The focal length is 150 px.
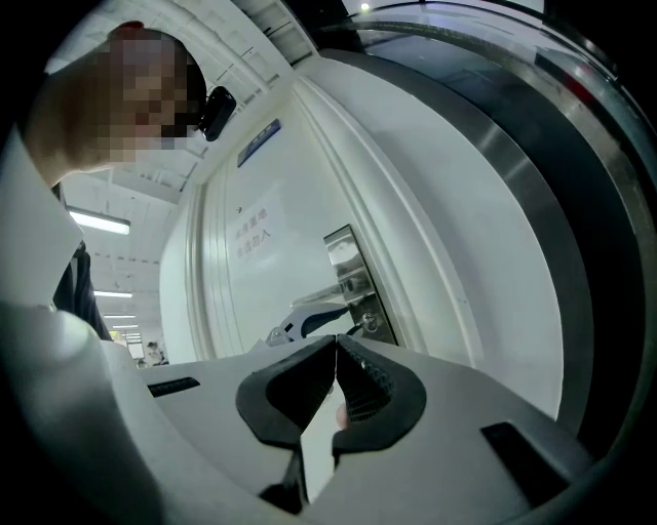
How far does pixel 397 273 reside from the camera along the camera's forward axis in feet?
0.789

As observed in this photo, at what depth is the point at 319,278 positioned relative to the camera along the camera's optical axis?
13.73 inches

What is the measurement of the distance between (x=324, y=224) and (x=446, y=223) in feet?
0.828

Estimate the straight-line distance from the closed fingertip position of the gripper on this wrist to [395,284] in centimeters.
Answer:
17.7

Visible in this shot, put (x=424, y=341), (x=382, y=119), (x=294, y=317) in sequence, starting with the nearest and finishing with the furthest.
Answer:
1. (x=294, y=317)
2. (x=424, y=341)
3. (x=382, y=119)

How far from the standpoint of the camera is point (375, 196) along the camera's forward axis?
0.879ft

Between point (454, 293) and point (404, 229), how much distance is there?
12.3 cm

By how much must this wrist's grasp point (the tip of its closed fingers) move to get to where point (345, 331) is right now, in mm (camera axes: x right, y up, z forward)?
(37, -95, 194)

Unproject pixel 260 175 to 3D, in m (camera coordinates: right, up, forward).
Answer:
(-0.277, 0.330, 0.535)

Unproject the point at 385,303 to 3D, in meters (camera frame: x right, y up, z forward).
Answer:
(0.101, -0.080, 0.272)

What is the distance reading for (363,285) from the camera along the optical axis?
0.295 m

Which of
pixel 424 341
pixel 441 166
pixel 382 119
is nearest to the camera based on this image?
pixel 424 341

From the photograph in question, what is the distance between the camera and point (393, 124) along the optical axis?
0.935 ft

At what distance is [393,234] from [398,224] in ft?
0.062

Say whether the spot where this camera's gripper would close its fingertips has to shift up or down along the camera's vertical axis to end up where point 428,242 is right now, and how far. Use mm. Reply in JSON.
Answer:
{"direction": "up", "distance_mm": 79}

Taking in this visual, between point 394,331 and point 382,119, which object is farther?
point 382,119

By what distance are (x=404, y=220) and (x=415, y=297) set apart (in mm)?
123

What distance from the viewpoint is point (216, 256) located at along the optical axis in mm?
604

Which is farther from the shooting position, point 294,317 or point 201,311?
point 201,311

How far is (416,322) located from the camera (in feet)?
0.711

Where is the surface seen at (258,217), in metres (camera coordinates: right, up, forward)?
(-0.248, 0.144, 0.494)

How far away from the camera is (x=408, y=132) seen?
268 millimetres

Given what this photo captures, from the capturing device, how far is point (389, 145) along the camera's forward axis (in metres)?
0.283

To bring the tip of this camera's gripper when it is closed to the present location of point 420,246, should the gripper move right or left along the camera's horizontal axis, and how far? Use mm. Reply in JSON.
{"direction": "right", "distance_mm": 144}

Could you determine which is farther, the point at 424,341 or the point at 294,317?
the point at 424,341

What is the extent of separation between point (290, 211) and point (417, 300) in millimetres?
383

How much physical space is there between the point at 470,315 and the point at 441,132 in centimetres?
36.1
